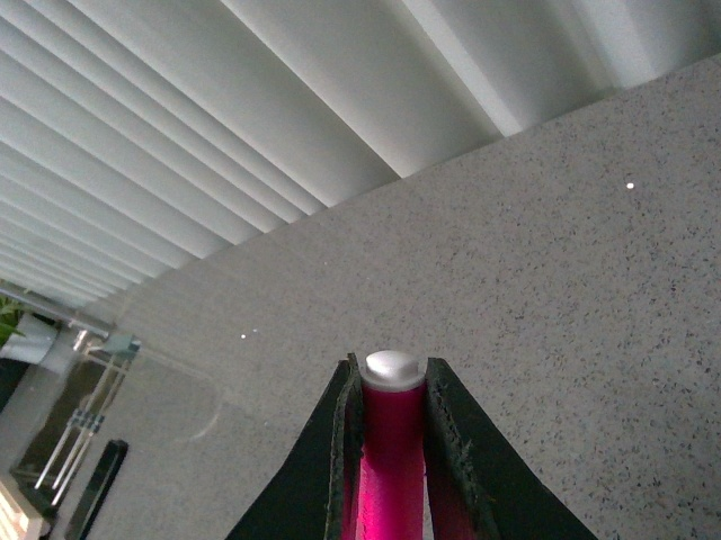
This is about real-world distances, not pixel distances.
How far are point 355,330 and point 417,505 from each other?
0.346 m

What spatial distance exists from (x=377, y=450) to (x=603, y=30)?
386mm

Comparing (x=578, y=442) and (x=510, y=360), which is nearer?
(x=578, y=442)

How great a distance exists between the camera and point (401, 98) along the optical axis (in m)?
0.454

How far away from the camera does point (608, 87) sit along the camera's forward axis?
1.281 ft

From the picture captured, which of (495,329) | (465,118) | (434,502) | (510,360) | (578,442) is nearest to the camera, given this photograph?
(434,502)

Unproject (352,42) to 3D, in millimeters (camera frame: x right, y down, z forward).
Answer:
(-8, -216, 413)

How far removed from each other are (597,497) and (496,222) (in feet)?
0.734

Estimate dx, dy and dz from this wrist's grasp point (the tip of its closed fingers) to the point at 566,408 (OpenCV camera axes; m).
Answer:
(0.115, 0.057, 0.166)

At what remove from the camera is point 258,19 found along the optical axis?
0.390 metres

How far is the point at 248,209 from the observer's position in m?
0.689

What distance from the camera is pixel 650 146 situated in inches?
12.53

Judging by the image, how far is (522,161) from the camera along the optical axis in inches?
15.85

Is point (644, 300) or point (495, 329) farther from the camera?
point (495, 329)

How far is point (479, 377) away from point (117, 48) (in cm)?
48.3

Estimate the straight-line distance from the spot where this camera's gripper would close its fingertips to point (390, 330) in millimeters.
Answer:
312

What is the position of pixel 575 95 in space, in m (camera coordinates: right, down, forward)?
(0.196, -0.165, 0.408)

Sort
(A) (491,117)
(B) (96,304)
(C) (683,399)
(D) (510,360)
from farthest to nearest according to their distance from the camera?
(B) (96,304) > (A) (491,117) > (D) (510,360) > (C) (683,399)

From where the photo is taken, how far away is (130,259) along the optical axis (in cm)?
98.0

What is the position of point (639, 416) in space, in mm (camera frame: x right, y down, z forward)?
(149, 76, 238)

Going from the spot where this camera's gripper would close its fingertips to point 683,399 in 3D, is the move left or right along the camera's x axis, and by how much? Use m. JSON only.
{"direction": "right", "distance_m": 0.158}

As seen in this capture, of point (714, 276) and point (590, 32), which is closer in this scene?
point (714, 276)

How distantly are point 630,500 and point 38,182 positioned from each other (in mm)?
921

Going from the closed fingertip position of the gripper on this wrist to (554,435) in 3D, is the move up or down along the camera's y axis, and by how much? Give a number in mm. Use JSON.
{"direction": "down", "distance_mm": 72}

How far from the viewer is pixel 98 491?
2.170 ft

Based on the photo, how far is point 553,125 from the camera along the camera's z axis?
1.307ft

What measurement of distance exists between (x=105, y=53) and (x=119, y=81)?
0.037 metres
